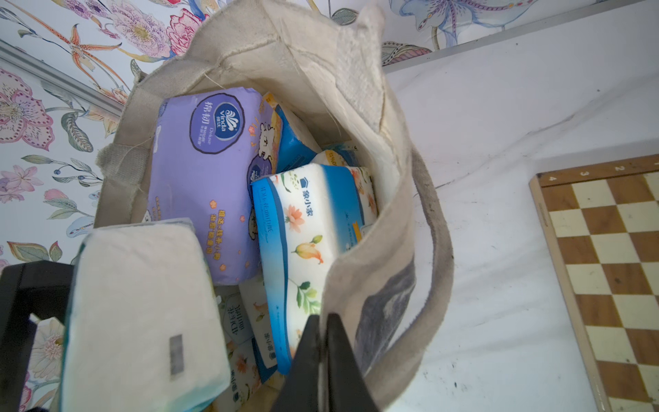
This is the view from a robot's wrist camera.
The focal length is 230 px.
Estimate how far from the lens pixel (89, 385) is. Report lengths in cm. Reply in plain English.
From the lens, pixel (89, 385) is about 8.2 centimetres away.
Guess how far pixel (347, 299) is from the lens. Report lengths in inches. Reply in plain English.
Seen from the camera, pixel (347, 299) lies at a depth of 3.7 inches.
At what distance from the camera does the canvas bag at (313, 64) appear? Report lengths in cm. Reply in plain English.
In this image, the depth of the canvas bag at (313, 64) is roughly 14.2 centimetres.
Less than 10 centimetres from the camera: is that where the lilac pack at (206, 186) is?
no
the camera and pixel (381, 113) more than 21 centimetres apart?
no
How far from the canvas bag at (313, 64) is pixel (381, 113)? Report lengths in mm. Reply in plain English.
Taking depth into account, pixel (381, 113) and the canvas bag at (313, 64) are 56 millimetres apart.
